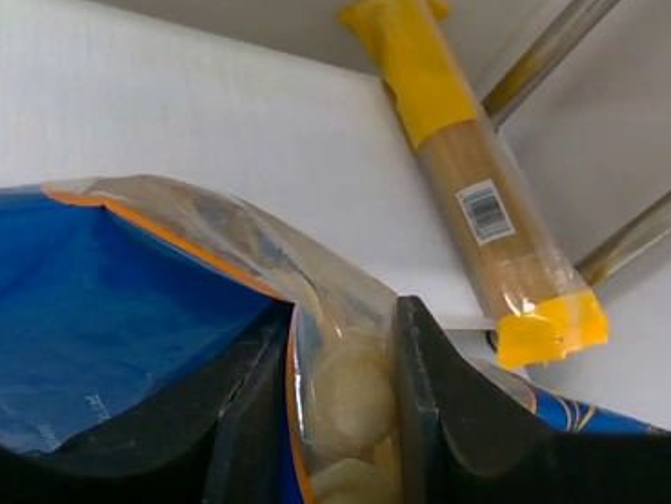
<question>Depth of the spot at pixel (420,419) from the viewer?
(a) 86 mm
(b) 25 mm
(c) 13 mm
(d) 46 mm</question>
<answer>(a)</answer>
<question>Is the gap between the camera and the spot at pixel (320,428) smaller than 250 mm?
(a) Yes
(b) No</question>
<answer>(a)</answer>
<question>How far away does the spot at pixel (402,352) sit from the point where this was shot?
(a) 114 mm
(b) 76 mm
(c) 169 mm</question>
<answer>(a)</answer>
<question>hey which is further back, the spot at pixel (346,372) or the spot at pixel (280,35)
(a) the spot at pixel (280,35)
(b) the spot at pixel (346,372)</question>
<answer>(a)</answer>
